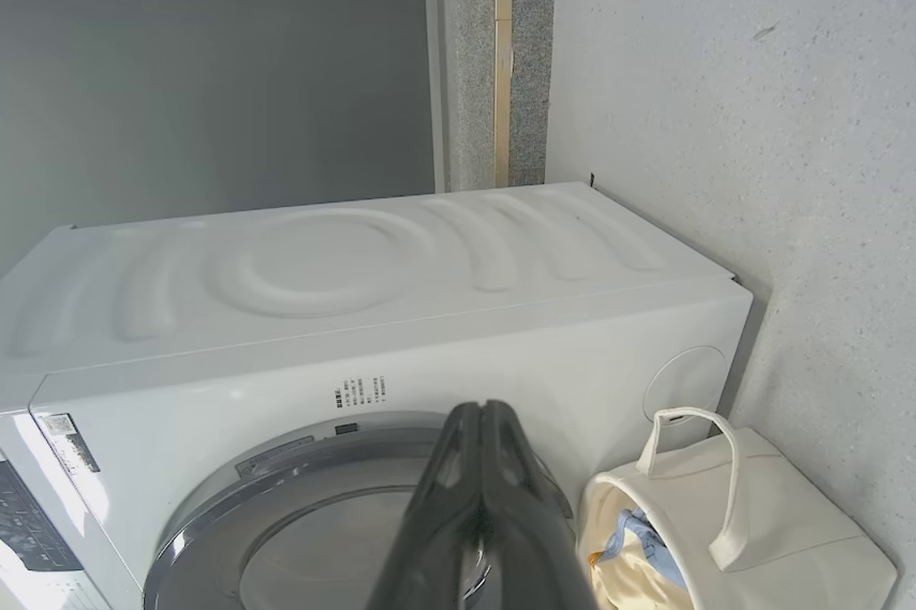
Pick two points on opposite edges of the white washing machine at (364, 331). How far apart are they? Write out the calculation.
Physical span ≈ 84.9 cm
Edge pixels: (15, 593), (561, 184)
Apparent span = sqrt((561 - 15)^2 + (593 - 184)^2) = 682 px
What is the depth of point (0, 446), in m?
0.427
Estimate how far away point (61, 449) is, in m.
0.445
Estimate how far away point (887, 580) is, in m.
0.456
